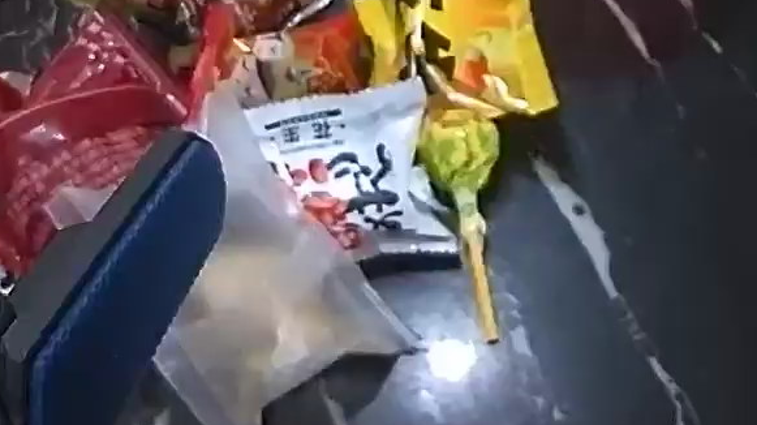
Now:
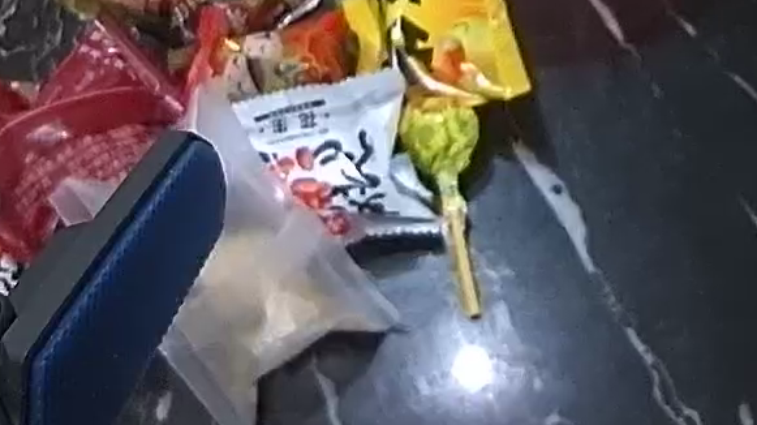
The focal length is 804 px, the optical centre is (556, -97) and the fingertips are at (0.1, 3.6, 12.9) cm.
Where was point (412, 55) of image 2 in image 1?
[433, 64]
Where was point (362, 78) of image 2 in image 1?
[381, 89]
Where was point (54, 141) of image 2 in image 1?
[49, 143]
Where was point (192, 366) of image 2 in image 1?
[194, 388]
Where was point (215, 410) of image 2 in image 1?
out of view
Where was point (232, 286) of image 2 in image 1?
[243, 310]
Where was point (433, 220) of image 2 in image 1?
[450, 239]
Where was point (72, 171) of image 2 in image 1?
[68, 177]
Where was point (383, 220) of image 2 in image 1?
[399, 238]
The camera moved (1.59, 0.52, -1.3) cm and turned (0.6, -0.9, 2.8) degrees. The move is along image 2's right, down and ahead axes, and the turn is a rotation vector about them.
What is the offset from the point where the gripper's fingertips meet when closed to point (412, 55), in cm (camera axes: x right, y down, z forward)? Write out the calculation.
In image 1: (433, 64)
Lens distortion: small
Without the rotation = (433, 64) rotated by (-0.6, 0.9, -2.8) degrees = (454, 78)
Parallax in x = 454 - 412 = 42 px
Pixels from centre = 454 - 556 = -102 px
Depth = (focal length × move right - pixels from centre × move ahead) / parallax = (804 × 1.59 - (-102) × (-1.3)) / 42 = (1278.36 - 132.6) / 42 = 1145.76 / 42 = 27.3 cm
Right of the camera ≈ -5.0 cm
Down from the camera ≈ 5.3 cm
Offset = (right, down, depth) - fingertips = (-5.0, 5.3, 27.3) - (0.1, 3.6, 12.9) = (-5.1, 1.7, 14.4) cm
Between the fingers? no
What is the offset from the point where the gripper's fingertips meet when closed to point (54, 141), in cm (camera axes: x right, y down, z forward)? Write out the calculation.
In image 1: (49, 143)
Lens distortion: too large to triangulate
Estimated depth ≈ 21.3 cm
Right of the camera ≈ -16.1 cm
Down from the camera ≈ 7.6 cm
Offset = (right, down, depth) - fingertips = (-16.1, 7.6, 21.3) - (0.1, 3.6, 12.9) = (-16.2, 4.0, 8.4) cm
Between the fingers? no
